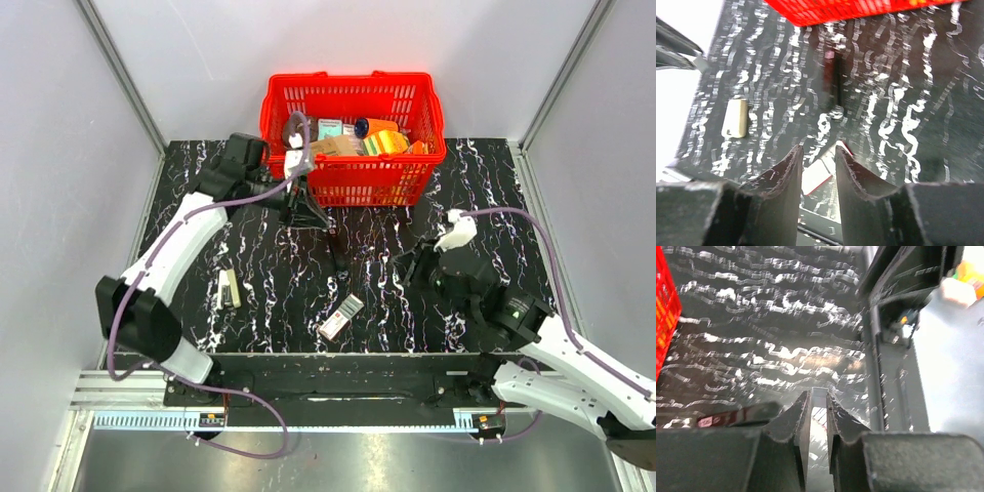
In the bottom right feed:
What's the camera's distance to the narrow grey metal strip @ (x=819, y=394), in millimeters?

About 147 millimeters.

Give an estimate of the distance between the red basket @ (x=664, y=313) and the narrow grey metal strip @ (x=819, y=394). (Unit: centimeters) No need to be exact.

About 36 centimeters.

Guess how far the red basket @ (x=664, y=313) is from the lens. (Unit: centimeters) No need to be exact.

Around 35 centimeters.

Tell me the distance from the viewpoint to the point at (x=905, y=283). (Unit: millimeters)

Looks like 222 millimeters.

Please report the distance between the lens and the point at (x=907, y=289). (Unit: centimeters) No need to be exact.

Depth: 23 centimeters.

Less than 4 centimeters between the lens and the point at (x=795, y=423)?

No

